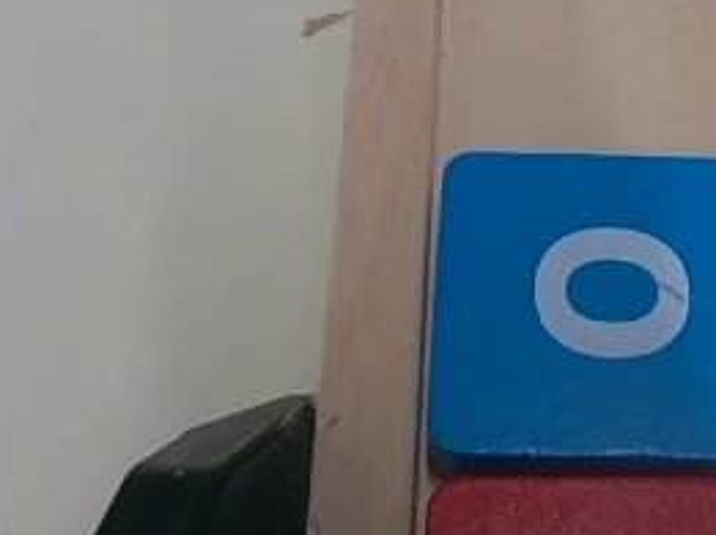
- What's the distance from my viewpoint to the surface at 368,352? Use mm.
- 103 millimetres.
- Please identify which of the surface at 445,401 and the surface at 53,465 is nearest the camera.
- The surface at 445,401.
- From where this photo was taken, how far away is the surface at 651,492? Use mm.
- 86 millimetres.
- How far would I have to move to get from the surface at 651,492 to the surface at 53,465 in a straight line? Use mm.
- 66 millimetres.
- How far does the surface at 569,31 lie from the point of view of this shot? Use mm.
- 121 millimetres.
